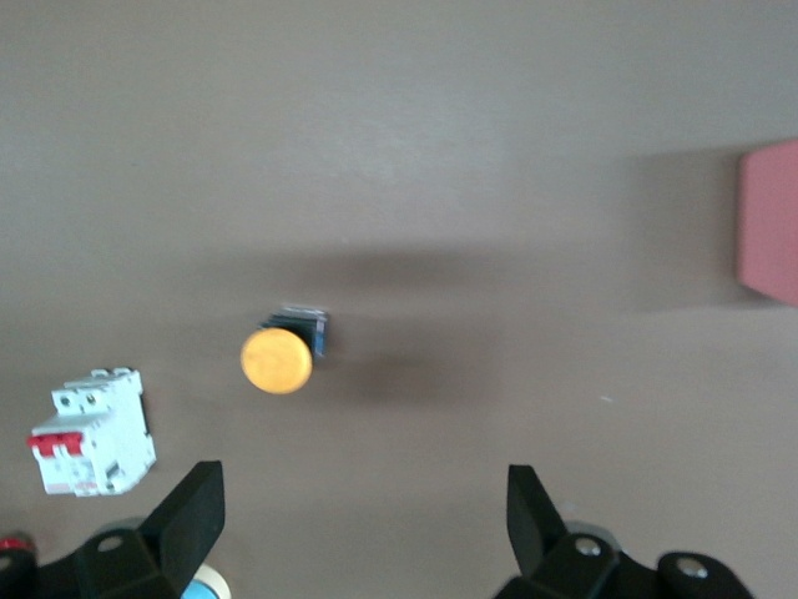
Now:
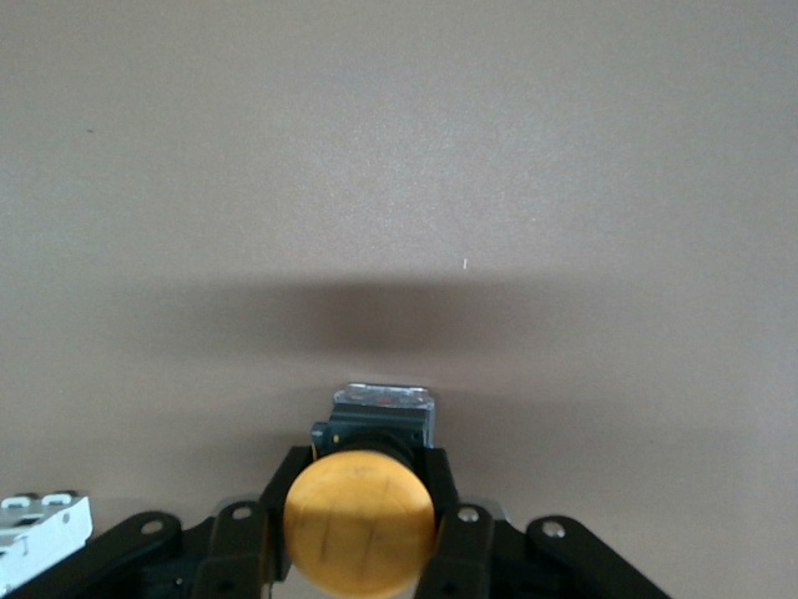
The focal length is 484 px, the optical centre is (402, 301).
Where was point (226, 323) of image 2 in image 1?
[214, 273]
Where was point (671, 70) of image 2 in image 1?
[455, 133]
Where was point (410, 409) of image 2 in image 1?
[310, 319]
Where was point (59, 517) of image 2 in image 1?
[126, 379]
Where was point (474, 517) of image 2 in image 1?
on the gripper
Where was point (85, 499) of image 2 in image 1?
[137, 372]
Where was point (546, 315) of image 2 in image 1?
[390, 268]
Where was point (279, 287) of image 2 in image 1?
[243, 253]
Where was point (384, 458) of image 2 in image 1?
[286, 329]
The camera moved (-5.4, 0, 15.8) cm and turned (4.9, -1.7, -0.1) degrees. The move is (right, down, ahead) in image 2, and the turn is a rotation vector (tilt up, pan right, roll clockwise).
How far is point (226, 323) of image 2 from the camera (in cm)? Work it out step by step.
In image 1: (214, 273)
Lens distortion: small
Corrected for the turn = (214, 273) rotated by (-4.9, 1.7, 0.1) degrees = (231, 314)
Shift in y = 314 - 323 = -9 px, too small to triangulate
Depth by eye ~ 19.2 cm
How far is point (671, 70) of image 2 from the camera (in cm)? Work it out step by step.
In image 1: (455, 133)
Lens distortion: small
Corrected for the turn = (455, 133) rotated by (-4.9, 1.7, 0.1) degrees = (468, 178)
Shift in x = 468 - 671 = -203 px
Pixels from centre = 468 - 402 = 66 px
Depth = (focal length * move right - pixels from centre * move ahead) / shift = (484 * (-5.4) - 66 * 15.8) / (-203) = (-2613.6 - 1042.8) / (-203) = -3656.4 / (-203) = 18.0 cm
